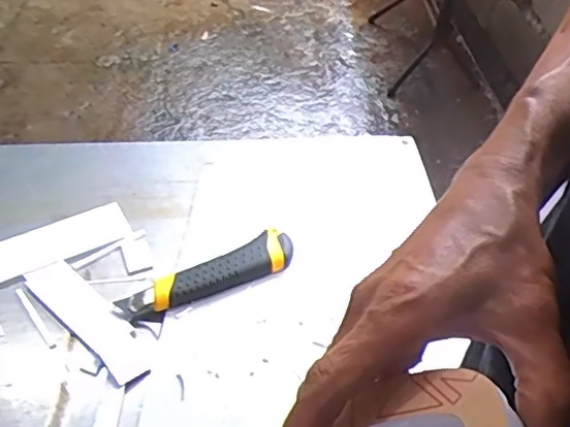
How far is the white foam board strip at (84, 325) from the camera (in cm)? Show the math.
Opposite edges: (41, 267), (143, 373)
Actual size parallel to the image plane ≈ 12.7 cm
Size in the image = sqrt((143 - 41)^2 + (373 - 267)^2) = 147 px
Focal length ≈ 610 px
Depth = focal length * actual size / size in the image = 610 * 12.7 / 147 = 52.7 cm
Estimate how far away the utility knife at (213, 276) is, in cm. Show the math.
Opposite edges: (123, 317), (291, 242)
Actual size parallel to the image plane ≈ 16.4 cm
Size in the image = sqrt((291 - 123)^2 + (317 - 242)^2) = 184 px
Depth = focal length * actual size / size in the image = 610 * 16.4 / 184 = 54.4 cm
